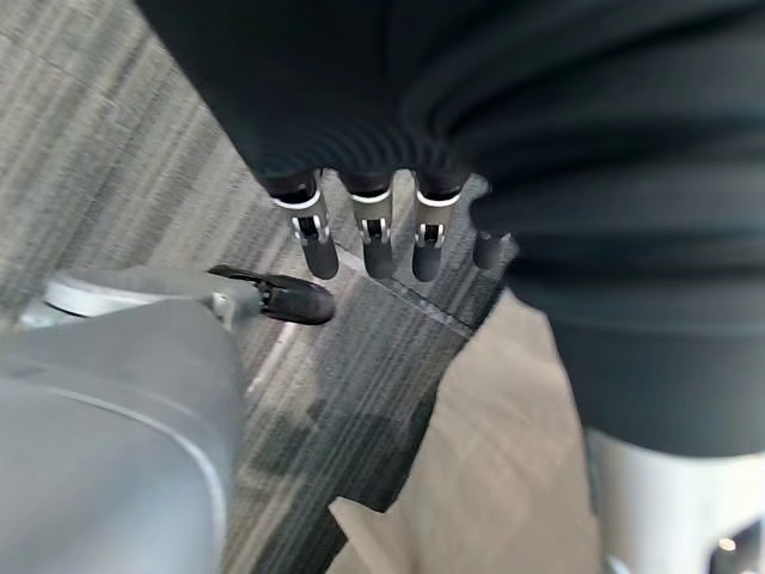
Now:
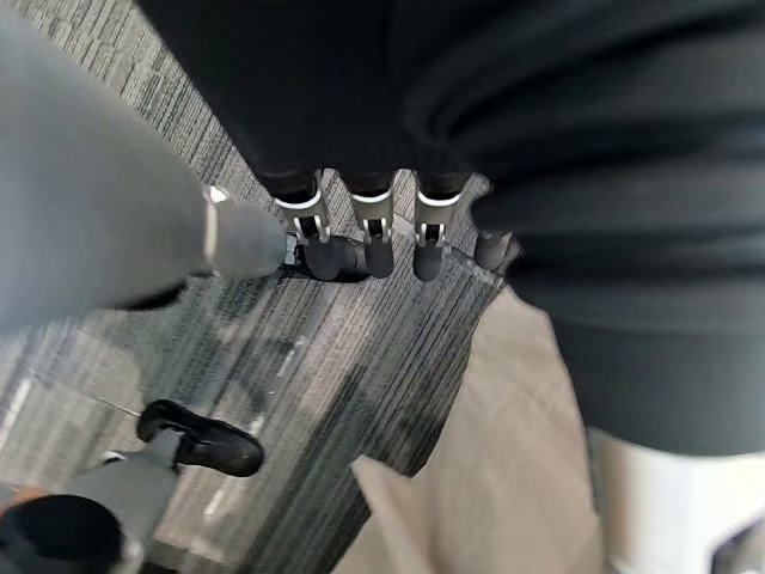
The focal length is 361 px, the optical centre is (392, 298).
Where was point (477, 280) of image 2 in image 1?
[429, 318]
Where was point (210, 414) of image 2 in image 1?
hidden
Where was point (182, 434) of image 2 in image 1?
hidden
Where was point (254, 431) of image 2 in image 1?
hidden
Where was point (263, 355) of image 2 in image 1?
hidden
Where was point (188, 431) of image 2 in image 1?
hidden
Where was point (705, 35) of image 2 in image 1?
on the gripper
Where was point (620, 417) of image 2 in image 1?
on the gripper
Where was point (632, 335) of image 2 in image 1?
on the gripper
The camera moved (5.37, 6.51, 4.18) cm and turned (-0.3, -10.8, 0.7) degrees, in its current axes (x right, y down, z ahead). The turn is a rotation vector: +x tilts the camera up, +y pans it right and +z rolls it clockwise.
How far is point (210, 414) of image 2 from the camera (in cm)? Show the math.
In image 1: hidden, so can't triangulate
Depth ≈ 62.4 cm
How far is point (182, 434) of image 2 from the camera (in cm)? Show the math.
In image 1: hidden, so can't triangulate
Depth ≈ 52.2 cm
